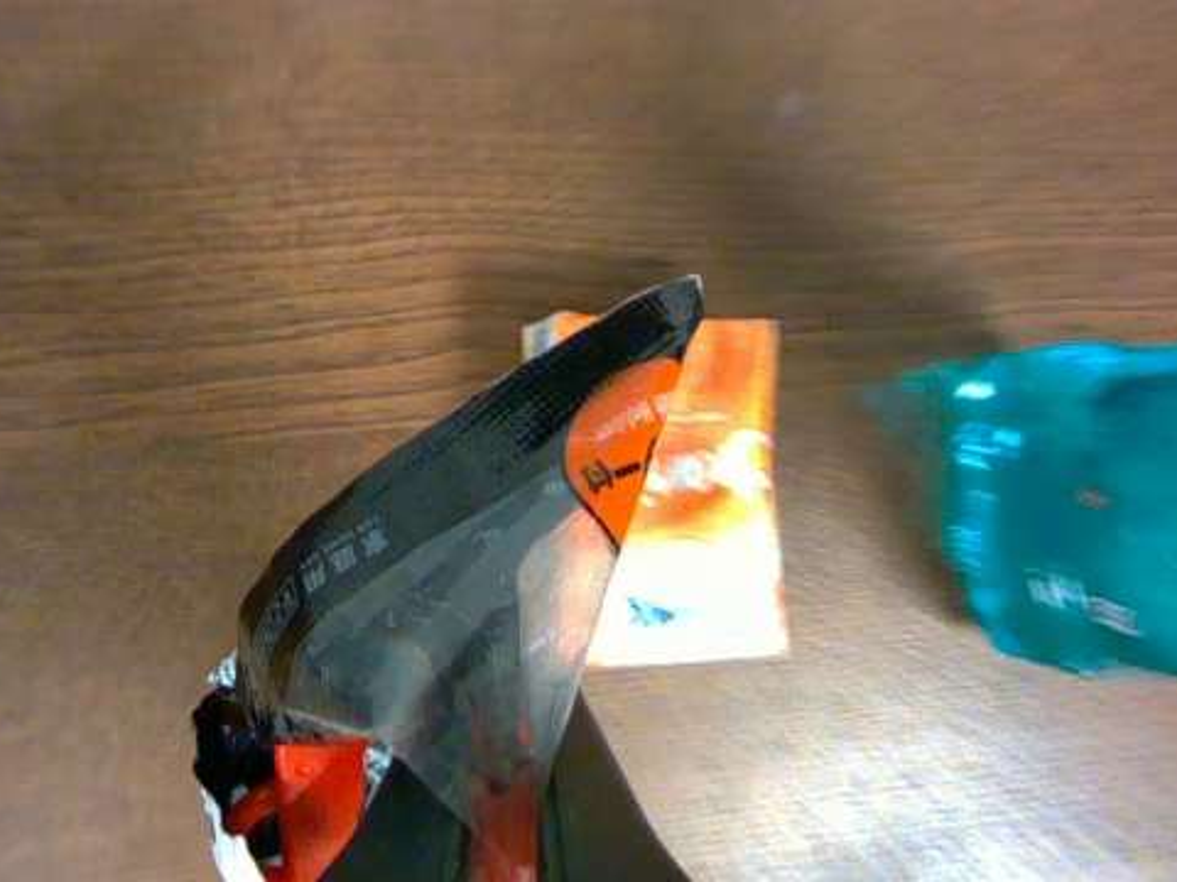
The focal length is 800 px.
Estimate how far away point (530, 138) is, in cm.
20.1
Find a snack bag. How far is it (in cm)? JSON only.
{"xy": [1107, 452], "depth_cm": 16.2}
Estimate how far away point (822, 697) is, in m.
0.203
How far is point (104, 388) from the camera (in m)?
0.183
